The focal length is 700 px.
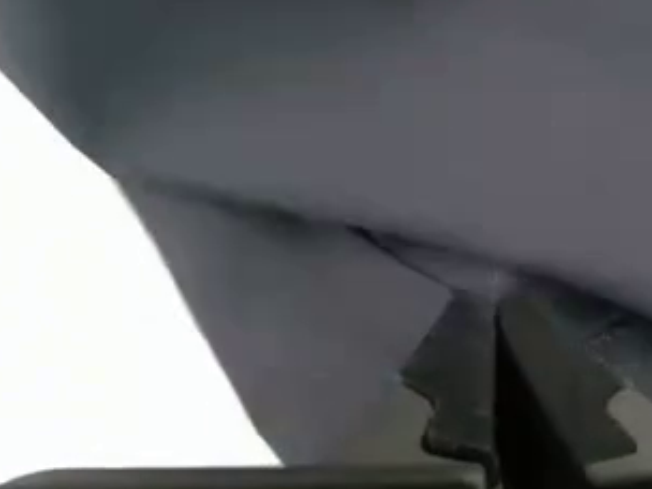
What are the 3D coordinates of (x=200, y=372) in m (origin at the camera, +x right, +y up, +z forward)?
(-0.025, -0.026, 0.148)

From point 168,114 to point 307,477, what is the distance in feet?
0.40

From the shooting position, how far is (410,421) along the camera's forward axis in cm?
6.6

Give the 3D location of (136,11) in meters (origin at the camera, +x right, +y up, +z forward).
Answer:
(-0.040, 0.050, 0.152)

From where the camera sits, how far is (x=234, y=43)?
0.15 metres

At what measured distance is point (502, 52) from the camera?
132 mm

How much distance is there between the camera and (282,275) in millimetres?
144

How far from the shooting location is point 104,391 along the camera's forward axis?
149 mm

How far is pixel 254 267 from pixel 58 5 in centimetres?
7.2

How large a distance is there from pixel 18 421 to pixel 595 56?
136mm

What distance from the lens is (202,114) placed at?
14.5cm

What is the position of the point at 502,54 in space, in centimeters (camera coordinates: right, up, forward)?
(3.5, 3.7, 13.2)

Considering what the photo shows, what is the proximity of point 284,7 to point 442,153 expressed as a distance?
0.05 metres

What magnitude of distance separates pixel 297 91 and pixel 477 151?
3.9 cm

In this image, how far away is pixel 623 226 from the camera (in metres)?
0.12

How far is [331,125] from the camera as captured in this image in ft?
0.45

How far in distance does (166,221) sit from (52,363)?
0.04 metres

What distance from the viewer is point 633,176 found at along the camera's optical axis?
121mm
